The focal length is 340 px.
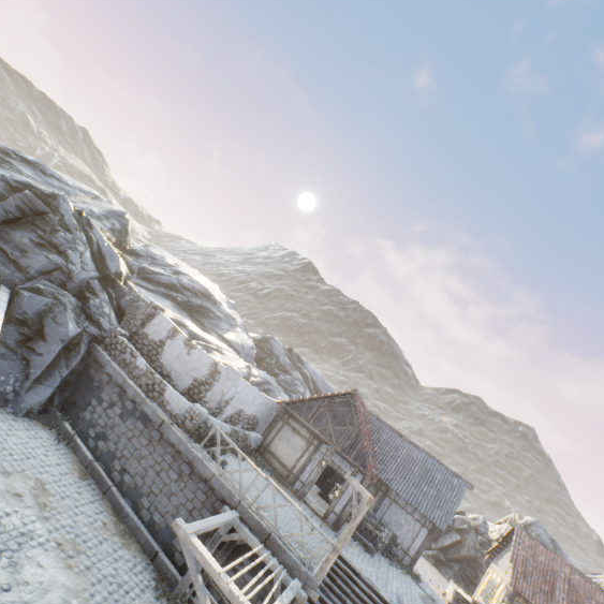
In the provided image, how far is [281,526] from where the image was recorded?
12.4m

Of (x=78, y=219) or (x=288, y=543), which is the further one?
(x=78, y=219)

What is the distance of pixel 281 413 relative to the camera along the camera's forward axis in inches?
746

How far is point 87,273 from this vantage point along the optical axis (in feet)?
55.2

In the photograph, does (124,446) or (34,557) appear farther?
(124,446)

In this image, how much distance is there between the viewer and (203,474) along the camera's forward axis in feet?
41.3

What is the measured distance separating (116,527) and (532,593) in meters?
20.6

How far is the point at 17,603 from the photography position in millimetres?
7551

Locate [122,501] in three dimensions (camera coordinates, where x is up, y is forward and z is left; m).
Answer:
(-7.45, 12.51, 6.66)

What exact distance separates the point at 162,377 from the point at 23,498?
22.1ft

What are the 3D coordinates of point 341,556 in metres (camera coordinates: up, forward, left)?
(-10.49, 13.85, -1.63)

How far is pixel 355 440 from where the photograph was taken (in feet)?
56.5

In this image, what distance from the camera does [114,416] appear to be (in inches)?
572

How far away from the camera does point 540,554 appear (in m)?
19.3

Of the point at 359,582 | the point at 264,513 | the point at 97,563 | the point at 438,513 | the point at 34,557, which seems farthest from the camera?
the point at 438,513

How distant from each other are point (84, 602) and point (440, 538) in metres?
27.0

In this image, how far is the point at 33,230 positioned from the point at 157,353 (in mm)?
8121

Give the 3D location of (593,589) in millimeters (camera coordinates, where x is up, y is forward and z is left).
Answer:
(-15699, 18415, -15876)

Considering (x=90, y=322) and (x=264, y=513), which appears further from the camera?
(x=90, y=322)

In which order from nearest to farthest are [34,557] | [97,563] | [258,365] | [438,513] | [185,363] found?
[34,557], [97,563], [185,363], [438,513], [258,365]

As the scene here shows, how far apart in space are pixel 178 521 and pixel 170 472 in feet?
15.2

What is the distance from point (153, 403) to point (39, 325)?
598 cm

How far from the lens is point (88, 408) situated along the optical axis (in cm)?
1491
